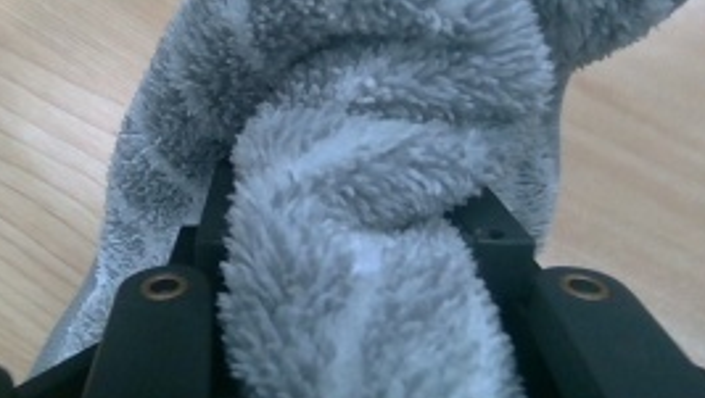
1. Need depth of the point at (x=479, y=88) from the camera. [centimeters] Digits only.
7.9
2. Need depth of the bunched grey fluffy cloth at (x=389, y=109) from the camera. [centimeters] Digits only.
7.9
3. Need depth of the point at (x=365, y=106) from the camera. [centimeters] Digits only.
7.9
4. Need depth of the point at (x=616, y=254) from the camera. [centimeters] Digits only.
20.5
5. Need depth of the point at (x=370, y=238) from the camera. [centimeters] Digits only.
7.4
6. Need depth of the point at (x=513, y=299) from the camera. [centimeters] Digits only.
8.0
